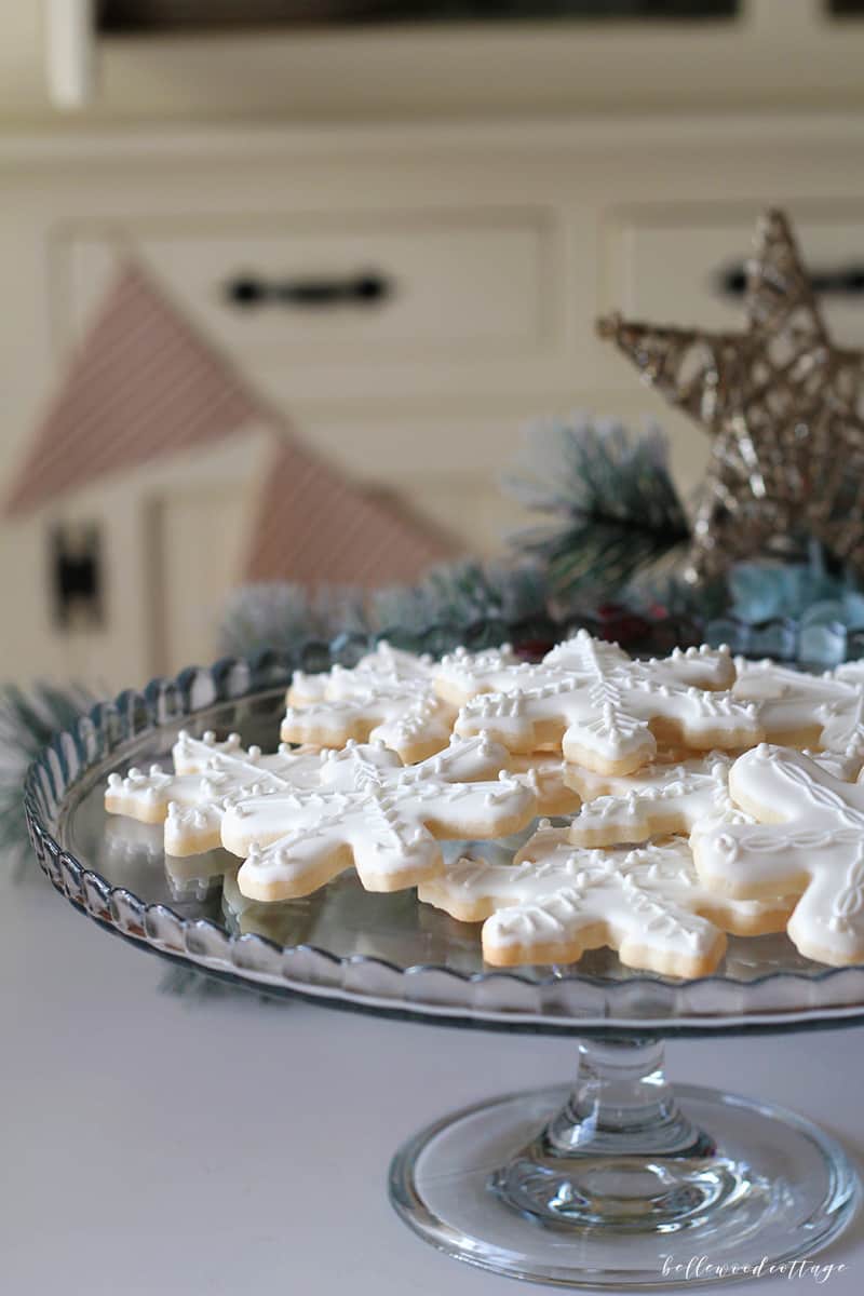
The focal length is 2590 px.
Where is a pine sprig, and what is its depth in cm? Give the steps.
Position in the image: (597, 504)
Opposite edges: (579, 417), (615, 594)
Span in the image = sqrt((615 - 579)^2 + (594 - 417)^2) = 181 px
Actual span: about 8.3 cm
Distance = focal length * actual span / span in the image = 2590 * 8.3 / 181 = 118.8 cm
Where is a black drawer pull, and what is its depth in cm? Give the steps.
Position in the image: (307, 291)
Opposite edges: (225, 293), (393, 289)
Span in the image = sqrt((393 - 225)^2 + (293 - 289)^2) = 168 px
Actual span: about 12.5 cm
Distance = focal length * actual span / span in the image = 2590 * 12.5 / 168 = 192.7 cm
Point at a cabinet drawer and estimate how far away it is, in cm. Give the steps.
Position in the image: (331, 277)
Opposite edges: (70, 277), (540, 287)
Span in the image = sqrt((540 - 70)^2 + (287 - 277)^2) = 470 px
Actual span: about 34.9 cm
Distance = focal length * actual span / span in the image = 2590 * 34.9 / 470 = 192.3 cm
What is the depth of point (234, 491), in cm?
196.8
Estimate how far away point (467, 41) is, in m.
1.91
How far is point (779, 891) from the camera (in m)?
0.87
